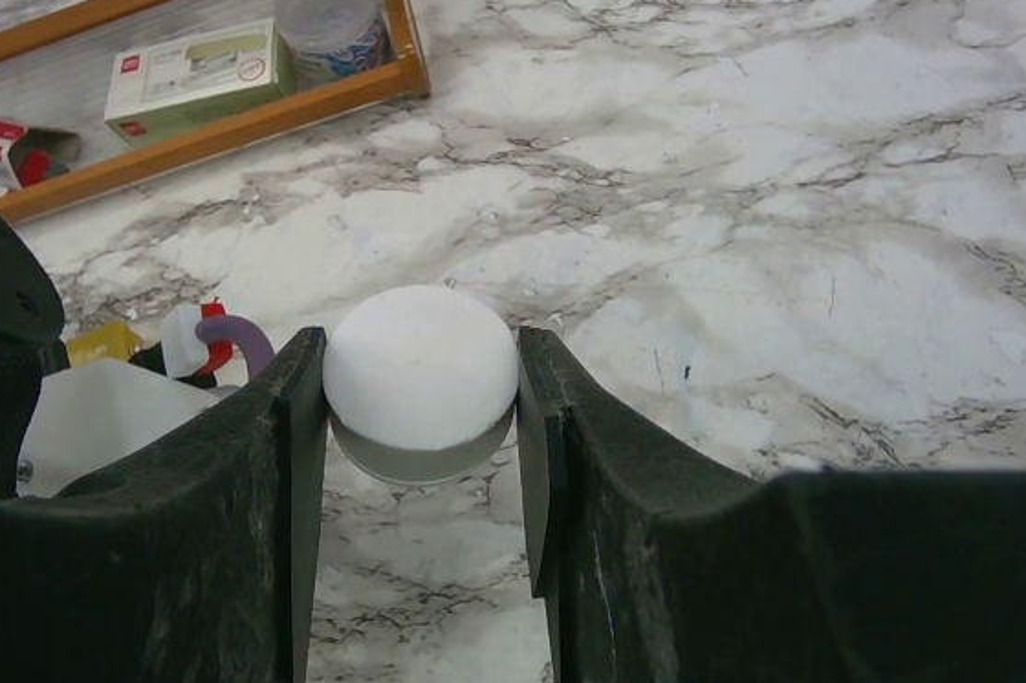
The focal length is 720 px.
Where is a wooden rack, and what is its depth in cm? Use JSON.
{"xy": [405, 75], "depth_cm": 40.7}
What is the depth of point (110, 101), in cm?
43.9
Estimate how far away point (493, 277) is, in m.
0.36
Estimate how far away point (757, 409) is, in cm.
30.1
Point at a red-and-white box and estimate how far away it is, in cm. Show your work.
Position in the image: (10, 154)
Opposite edges: (2, 185), (12, 122)
Apparent size = √((12 − 2)² + (185 − 122)²) = 64 px
Actual size ≈ 4.0 cm
Distance from the camera = focal length × actual size / apparent size = 720 × 4.0 / 64 = 45.0 cm
